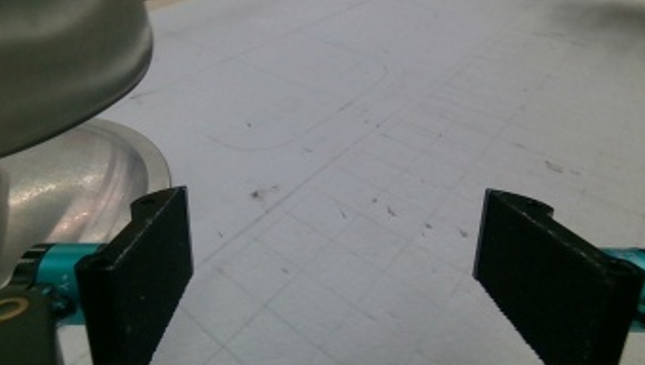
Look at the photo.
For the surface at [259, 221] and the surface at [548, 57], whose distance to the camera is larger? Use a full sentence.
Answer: Comparing how far the surface at [259, 221] and the surface at [548, 57] are from the camera, the farther is the surface at [548, 57].
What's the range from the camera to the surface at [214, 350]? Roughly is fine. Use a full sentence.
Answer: Looking through the camera, the surface at [214, 350] is about 0.13 metres away.
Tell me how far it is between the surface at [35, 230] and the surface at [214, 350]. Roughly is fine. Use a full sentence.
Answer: The Euclidean distance from the surface at [35, 230] to the surface at [214, 350] measures 0.09 metres.
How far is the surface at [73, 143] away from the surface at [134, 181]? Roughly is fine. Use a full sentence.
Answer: A string stretched from the surface at [73, 143] to the surface at [134, 181] would measure 0.05 metres.
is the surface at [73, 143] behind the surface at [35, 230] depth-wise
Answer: yes
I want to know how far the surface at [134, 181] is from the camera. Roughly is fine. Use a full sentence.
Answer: Judging by eye, the surface at [134, 181] is 0.18 metres from the camera.
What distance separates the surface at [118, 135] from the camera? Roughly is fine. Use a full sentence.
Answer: From the lens, the surface at [118, 135] is about 0.21 metres away.
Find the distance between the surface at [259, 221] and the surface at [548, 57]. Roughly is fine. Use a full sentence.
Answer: The segment joining the surface at [259, 221] and the surface at [548, 57] has a length of 0.27 metres.
